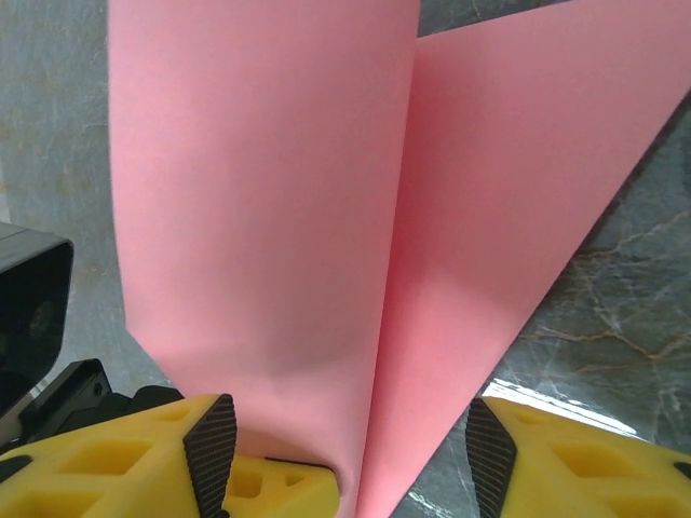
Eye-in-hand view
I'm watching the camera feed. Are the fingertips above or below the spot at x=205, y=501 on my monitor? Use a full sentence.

The fingertips appear above the spot at x=205, y=501 in the frame.

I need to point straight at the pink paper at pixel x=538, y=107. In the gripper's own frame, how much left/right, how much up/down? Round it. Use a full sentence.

In the gripper's frame, pointing the fingers straight at the pink paper at pixel x=538, y=107 calls for a shift of 0.04 m to the right and 0.06 m up.

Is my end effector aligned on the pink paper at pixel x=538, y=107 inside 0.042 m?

No

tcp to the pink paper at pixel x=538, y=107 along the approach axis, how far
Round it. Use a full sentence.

Moving straight along its axis, the tool tip reaches the level of the pink paper at pixel x=538, y=107 after 0.04 m.

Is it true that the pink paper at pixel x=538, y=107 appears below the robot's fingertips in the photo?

No.

